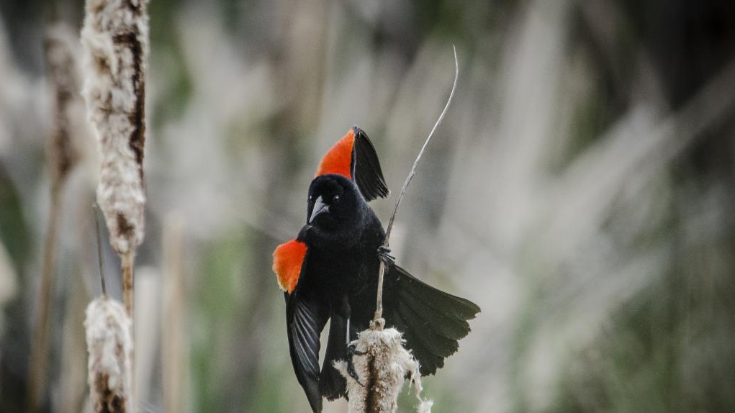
<question>Which is closer: the red-winged blackbird near 353,277, the point at 260,317?</question>
<answer>The red-winged blackbird near 353,277</answer>
<question>Depth comparison between the point at 600,324 and the thin twig near 404,191: which is farther?</question>
<answer>The point at 600,324</answer>
<question>Please report the distance between the lens and the point at 546,286. Measure in inches.</question>
<answer>24.1 inches</answer>
<question>Can you estimate how far the thin twig near 404,191 is from the red-winged blackbird near 353,277 (inches)?</question>
<answer>3.0 inches</answer>
<question>Find the distance between the point at 496,103 and the camera. Measure in inches.</question>
<answer>23.9 inches</answer>
<question>Distance between the point at 546,286 and the point at 600,324 please
Measure in inches.</question>
<answer>2.8 inches</answer>
<question>Tell me the distance between the point at 260,317 and the point at 496,103. Measure in inches.</question>
<answer>11.9 inches</answer>
